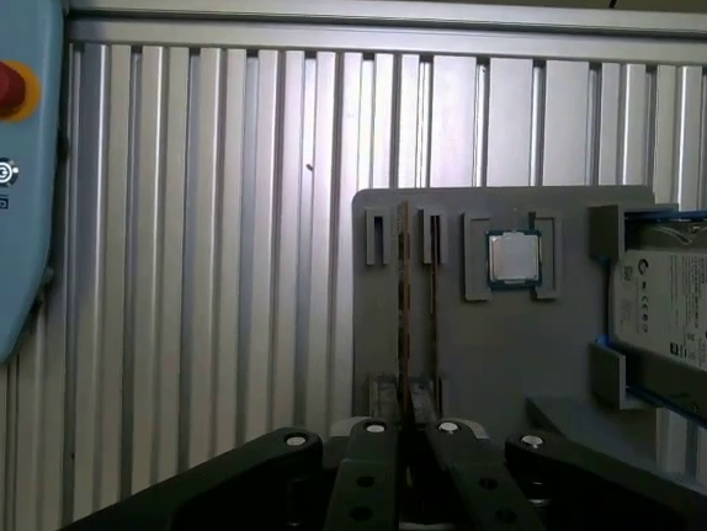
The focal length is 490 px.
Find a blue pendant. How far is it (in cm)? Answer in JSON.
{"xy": [8, 186], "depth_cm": 29.4}
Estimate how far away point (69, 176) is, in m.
0.330
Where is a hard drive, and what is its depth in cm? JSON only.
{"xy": [685, 311], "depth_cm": 24.8}
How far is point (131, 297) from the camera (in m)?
0.333
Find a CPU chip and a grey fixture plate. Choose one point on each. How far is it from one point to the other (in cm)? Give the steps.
CPU chip: at (513, 258), depth ≈ 31.5 cm
Grey fixture plate: at (500, 360), depth ≈ 32.7 cm
Difference across the image ≈ 6.9 cm
Depth difference = 32.7 − 31.5 = 1.2 cm
Straight-line distance = √(difference across the image² + depth difference²) = √(6.9² + 1.2²) = 7.0 cm
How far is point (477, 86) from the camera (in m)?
0.336
